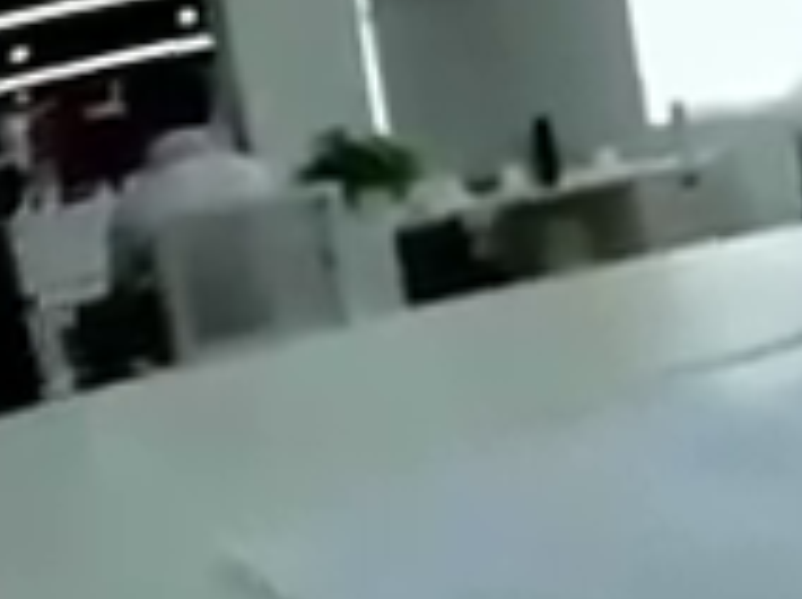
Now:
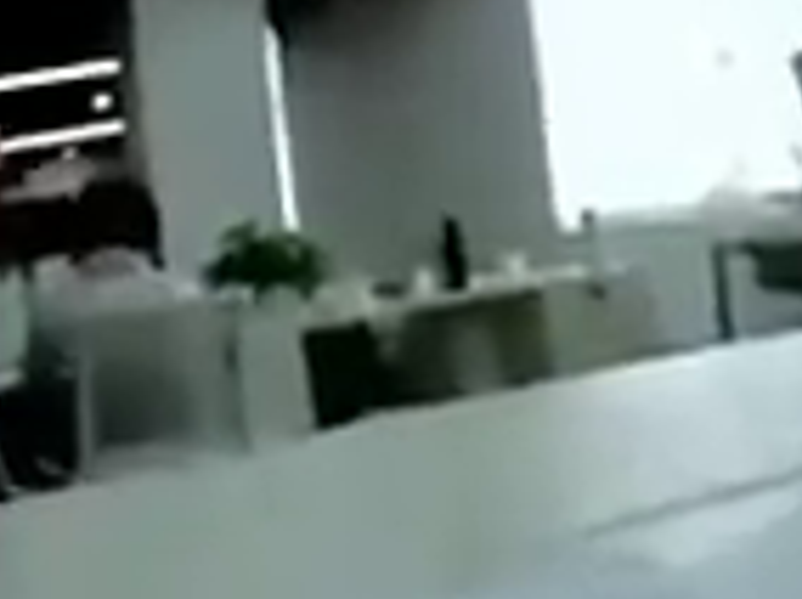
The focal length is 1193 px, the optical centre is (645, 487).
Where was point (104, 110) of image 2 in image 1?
[189, 24]
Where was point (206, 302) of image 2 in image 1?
[297, 198]
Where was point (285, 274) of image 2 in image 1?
[376, 176]
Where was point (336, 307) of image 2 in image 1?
[428, 205]
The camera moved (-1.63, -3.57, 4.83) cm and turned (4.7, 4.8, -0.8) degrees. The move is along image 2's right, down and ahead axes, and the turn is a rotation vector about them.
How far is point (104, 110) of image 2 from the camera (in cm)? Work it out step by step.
Same point in image 1: (189, 24)
Lens distortion: too large to triangulate
Depth ≈ 575.2 cm
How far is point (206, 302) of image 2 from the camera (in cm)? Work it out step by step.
Same point in image 1: (297, 198)
Lens distortion: too large to triangulate
Depth ≈ 256.0 cm
